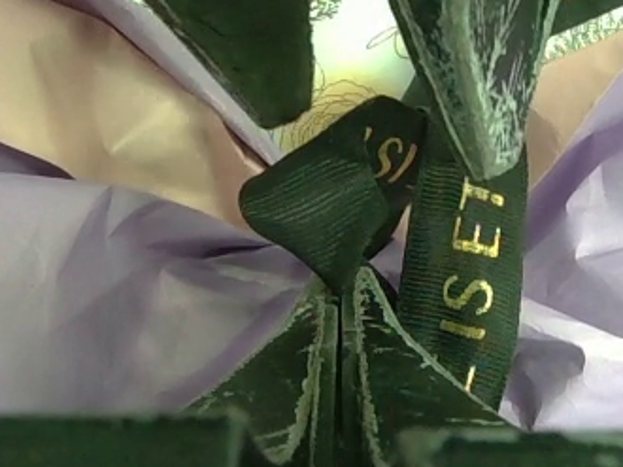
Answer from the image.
Input: distance from camera to pixel [319, 159] (m)? Number only.
Output: 0.124
Input: distance from camera to pixel [614, 341] (m)? Number only.
Output: 0.139
Input: distance from camera to pixel [21, 235] (m)? Number only.
Output: 0.117
Input: distance from camera to pixel [119, 271] (m)? Number only.
Output: 0.142
Input: distance from camera to pixel [352, 379] (m)? Number only.
Output: 0.092
Input: distance from camera to pixel [554, 246] (m)? Number only.
Output: 0.169
